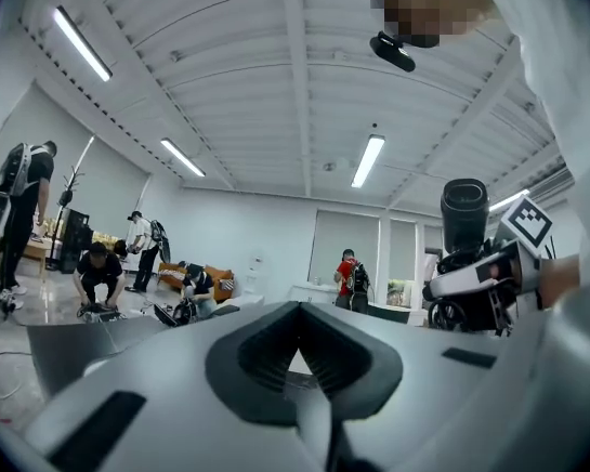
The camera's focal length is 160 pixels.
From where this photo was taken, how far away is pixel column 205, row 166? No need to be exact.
325cm

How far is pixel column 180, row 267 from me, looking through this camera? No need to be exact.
336cm

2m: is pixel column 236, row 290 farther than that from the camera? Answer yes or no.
Yes

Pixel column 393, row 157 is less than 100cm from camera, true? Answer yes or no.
No

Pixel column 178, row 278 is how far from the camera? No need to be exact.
299cm

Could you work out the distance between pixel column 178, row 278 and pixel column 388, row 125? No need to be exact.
447cm

